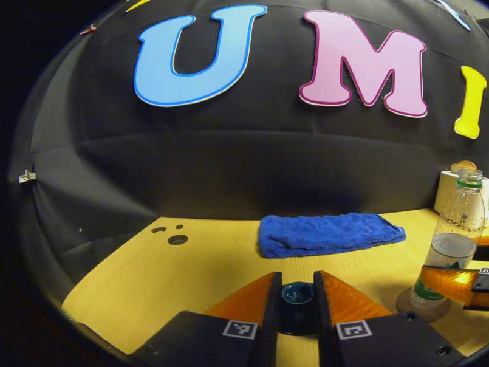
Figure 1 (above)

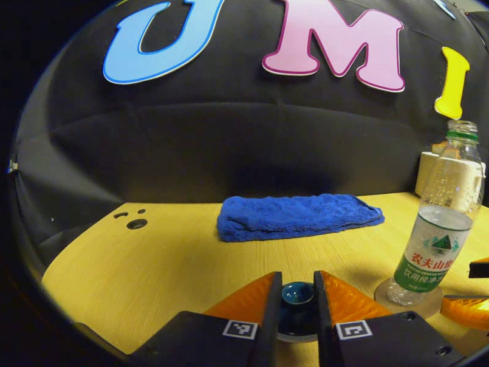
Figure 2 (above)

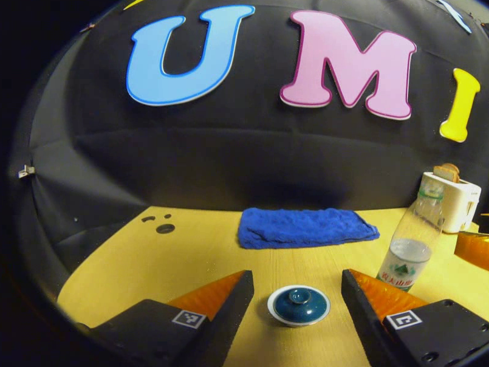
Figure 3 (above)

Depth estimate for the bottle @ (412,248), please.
It's roughly 144 millimetres from the lens.
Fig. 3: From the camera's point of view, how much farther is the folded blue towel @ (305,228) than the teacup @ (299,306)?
Something like 249 millimetres.
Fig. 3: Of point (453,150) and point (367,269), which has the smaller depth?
It looks like point (367,269) is nearer.
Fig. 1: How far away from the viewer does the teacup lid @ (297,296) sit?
Around 111 millimetres.
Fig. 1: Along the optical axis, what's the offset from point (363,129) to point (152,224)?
About 175 millimetres further away.
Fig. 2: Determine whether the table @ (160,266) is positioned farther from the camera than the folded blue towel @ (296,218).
no
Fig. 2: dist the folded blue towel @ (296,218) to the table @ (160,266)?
They're about 274 millimetres apart.
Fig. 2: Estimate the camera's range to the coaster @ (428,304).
Estimated at 105 millimetres.
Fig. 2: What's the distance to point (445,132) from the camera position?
339 millimetres.
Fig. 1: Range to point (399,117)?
I'd say 340 millimetres.
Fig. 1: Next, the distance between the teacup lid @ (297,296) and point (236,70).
I'd say 422 millimetres.
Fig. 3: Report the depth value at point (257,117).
Its depth is about 415 millimetres.
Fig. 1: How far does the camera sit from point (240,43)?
That's 316 millimetres.
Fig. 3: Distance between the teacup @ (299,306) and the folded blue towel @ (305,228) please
It's about 269 millimetres.
